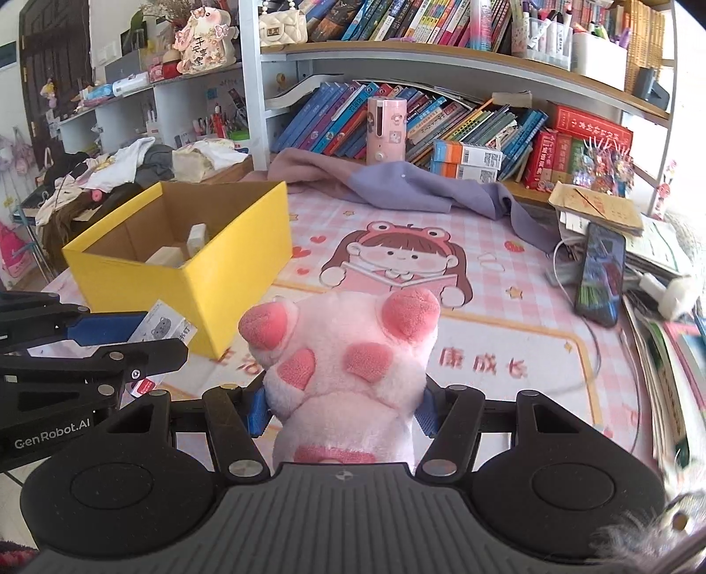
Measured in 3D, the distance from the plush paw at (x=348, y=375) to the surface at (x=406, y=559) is 6.9 centimeters.
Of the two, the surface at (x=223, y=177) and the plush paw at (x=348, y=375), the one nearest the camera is the plush paw at (x=348, y=375).
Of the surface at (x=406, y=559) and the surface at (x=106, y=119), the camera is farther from the surface at (x=106, y=119).
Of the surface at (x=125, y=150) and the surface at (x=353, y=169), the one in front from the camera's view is the surface at (x=353, y=169).
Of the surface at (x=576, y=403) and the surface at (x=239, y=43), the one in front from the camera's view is the surface at (x=576, y=403).
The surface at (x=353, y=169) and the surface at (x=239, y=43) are 48.3 centimeters apart.
